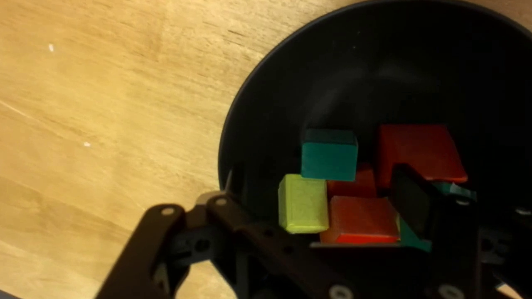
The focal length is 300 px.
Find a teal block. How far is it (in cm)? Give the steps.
Position in the image: (329, 161)
Edges: (301, 153), (357, 156)
Span in the image = sqrt((357 - 301)^2 + (156 - 153)^2) = 56 px
Actual span: about 3.4 cm
Distance from the camera = focal length * actual span / span in the image = 300 * 3.4 / 56 = 18.2 cm
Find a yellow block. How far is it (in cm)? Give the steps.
Position in the image: (307, 203)
Edges: (303, 177), (304, 233)
Span in the image = sqrt((304 - 303)^2 + (233 - 177)^2) = 56 px
Actual span: about 3.5 cm
Distance from the camera = focal length * actual span / span in the image = 300 * 3.5 / 56 = 18.8 cm
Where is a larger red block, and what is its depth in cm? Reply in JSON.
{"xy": [422, 152], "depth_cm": 17.8}
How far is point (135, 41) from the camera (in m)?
0.217
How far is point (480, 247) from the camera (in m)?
0.088
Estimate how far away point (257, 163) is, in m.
0.195
